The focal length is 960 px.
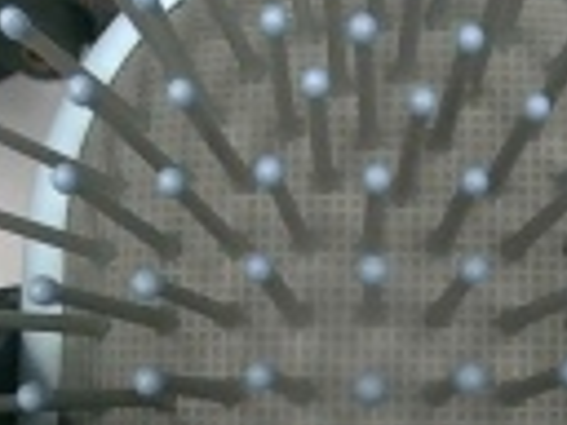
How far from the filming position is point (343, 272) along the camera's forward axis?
0.080 meters

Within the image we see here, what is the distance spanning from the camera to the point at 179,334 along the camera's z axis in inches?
3.15

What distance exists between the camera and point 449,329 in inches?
3.10

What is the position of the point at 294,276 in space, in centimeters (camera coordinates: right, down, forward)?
(0.1, 0.6, 8.0)

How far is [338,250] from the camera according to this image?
0.264ft

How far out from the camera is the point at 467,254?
0.080m

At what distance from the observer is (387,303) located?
0.260 feet

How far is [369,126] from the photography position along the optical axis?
0.081 metres

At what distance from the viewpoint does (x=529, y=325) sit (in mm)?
79

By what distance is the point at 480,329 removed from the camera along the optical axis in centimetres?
7.9
